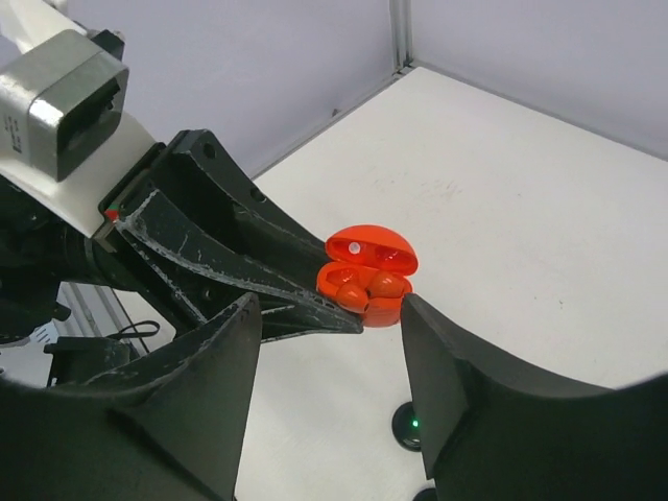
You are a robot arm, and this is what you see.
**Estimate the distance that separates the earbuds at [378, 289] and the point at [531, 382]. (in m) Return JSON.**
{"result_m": 0.126}

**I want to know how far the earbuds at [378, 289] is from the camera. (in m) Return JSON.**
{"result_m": 0.196}

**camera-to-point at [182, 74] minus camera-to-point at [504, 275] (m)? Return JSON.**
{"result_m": 0.099}

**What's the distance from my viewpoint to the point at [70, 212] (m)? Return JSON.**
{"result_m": 0.167}

